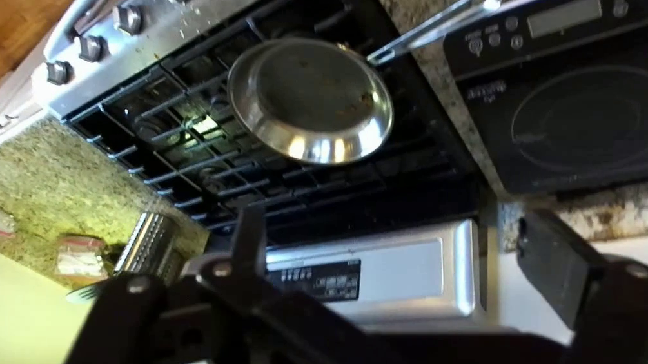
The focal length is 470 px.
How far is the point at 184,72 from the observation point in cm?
83.2

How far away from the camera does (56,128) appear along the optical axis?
1078 mm

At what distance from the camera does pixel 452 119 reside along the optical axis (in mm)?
813

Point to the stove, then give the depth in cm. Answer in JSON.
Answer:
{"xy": [181, 129], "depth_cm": 96.2}

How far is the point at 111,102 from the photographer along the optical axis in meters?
0.93

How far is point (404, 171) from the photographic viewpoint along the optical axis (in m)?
0.93

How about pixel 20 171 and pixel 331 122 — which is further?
pixel 20 171

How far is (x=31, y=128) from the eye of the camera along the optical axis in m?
1.10

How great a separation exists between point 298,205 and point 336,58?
1.558 ft

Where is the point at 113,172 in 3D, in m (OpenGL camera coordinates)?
(-0.536, 0.025, -1.183)

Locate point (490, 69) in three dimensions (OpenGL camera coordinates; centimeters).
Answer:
(22.5, 15.3, -65.0)

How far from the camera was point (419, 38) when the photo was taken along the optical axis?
0.58 meters

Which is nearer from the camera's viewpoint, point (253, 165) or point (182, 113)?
point (182, 113)

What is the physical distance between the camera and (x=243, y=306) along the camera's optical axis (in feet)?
0.32

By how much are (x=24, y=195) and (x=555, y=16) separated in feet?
4.73

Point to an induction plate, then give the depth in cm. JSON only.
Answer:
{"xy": [593, 110], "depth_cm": 67.3}

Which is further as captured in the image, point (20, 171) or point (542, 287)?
point (20, 171)

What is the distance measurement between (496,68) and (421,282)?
1.234ft

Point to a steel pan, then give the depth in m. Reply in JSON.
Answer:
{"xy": [310, 99], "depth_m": 0.799}

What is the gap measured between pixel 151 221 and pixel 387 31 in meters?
0.91
